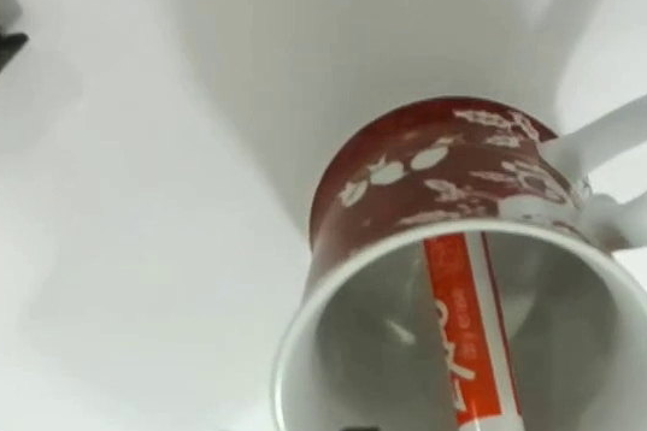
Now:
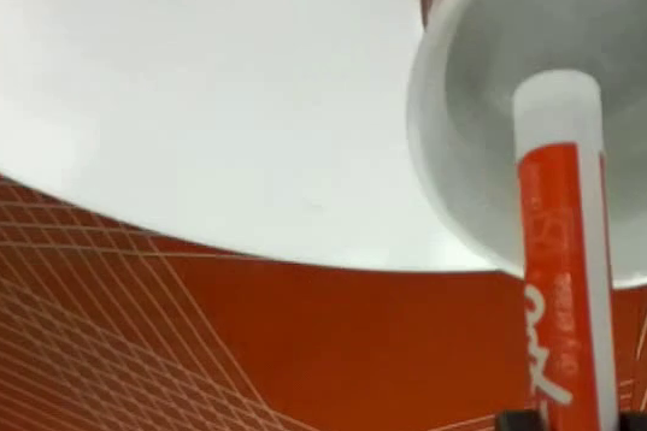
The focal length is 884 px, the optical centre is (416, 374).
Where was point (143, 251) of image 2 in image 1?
hidden
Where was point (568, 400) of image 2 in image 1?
moved
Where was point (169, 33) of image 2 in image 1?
[69, 281]
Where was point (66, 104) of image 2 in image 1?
out of view
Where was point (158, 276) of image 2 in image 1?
out of view
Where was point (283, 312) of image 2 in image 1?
out of view
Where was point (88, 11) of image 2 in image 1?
out of view
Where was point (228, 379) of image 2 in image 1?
out of view
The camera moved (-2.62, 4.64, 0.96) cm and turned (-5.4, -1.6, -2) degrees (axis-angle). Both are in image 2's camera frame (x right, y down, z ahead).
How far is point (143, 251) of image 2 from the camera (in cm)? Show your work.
In image 1: hidden, so can't triangulate
Depth ≈ 65.1 cm
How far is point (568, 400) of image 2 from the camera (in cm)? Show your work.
In image 1: it moved, so can't triangulate
Depth ≈ 16.0 cm
